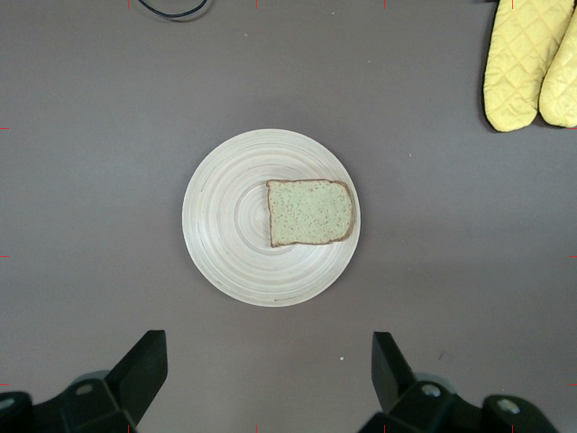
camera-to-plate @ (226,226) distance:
24 inches
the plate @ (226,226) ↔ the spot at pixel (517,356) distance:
23 inches
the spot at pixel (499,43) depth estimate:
23 inches
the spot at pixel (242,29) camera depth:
24 inches
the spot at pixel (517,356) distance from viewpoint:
26 inches
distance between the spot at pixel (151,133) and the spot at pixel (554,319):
32 inches
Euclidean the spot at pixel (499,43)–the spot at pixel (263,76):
16 inches
